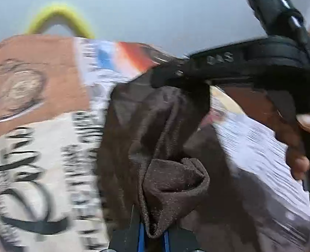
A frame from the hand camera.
How far is the surface at [280, 113] from where the picture was taken? Measure in centimetres. Roughly is fine. Answer: 15
How far is the counter at [15, 124] from where the picture was taken? Measure in centimetres. Roughly is fine. Answer: 40
How far is the surface at [258, 143] from where the picture was taken? Measure in centimetres. Roughly is fine. Answer: 36
